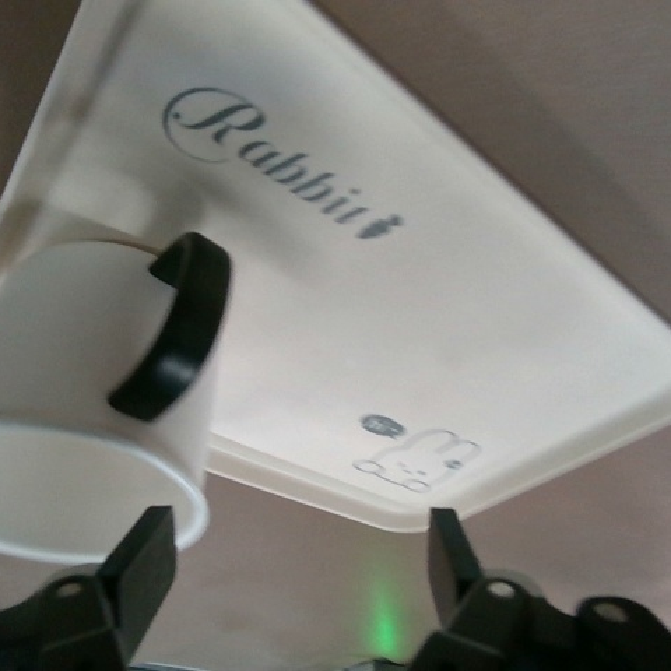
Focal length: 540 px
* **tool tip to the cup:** 3.1 in
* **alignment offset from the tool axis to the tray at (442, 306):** 2.2 in to the right / 2.8 in up
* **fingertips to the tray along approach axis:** 2.9 in
